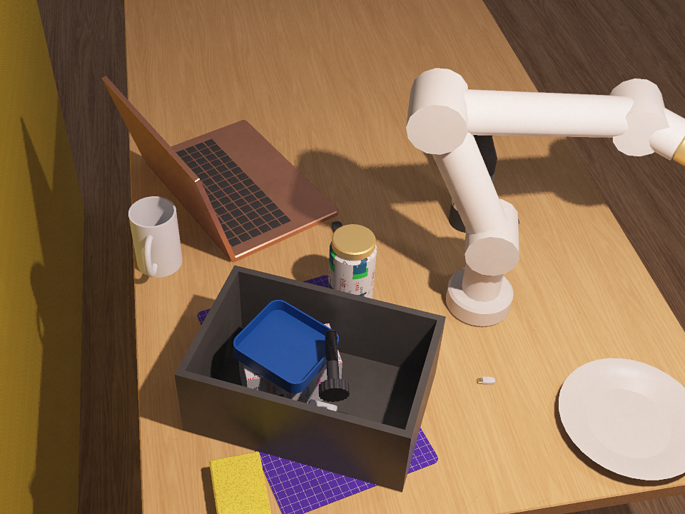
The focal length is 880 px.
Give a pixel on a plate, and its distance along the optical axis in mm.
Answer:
(626, 417), 1200 mm

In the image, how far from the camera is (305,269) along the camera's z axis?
1385mm

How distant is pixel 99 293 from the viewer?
7.843ft

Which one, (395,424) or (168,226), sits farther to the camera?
(168,226)

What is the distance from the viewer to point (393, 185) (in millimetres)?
1538

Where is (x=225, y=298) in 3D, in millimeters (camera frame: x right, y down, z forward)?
(-157, 55, 1179)

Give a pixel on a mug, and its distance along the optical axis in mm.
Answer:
[156,240], 1306 mm

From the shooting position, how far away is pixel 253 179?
4.980 ft

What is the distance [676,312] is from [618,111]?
4.575 feet

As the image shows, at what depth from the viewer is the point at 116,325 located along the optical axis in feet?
7.58

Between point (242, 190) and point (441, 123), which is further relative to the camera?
point (242, 190)

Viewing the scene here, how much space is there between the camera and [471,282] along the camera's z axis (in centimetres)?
128.6

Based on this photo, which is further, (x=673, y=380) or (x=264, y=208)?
(x=264, y=208)

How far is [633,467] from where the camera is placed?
1134 millimetres

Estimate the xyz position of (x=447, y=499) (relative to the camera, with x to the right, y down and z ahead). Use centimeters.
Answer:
(13.2, 30.6, 110.6)

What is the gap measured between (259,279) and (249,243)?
209mm

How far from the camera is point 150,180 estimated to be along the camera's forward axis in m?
1.52

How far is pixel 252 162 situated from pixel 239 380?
47.5cm

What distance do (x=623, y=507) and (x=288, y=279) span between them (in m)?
1.19
